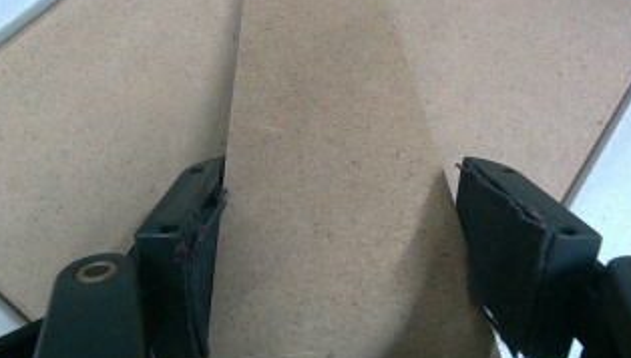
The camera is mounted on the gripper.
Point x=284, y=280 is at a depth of 2.9 inches.
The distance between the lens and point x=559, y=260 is 2.5 inches.
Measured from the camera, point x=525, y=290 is 2.7 inches away.
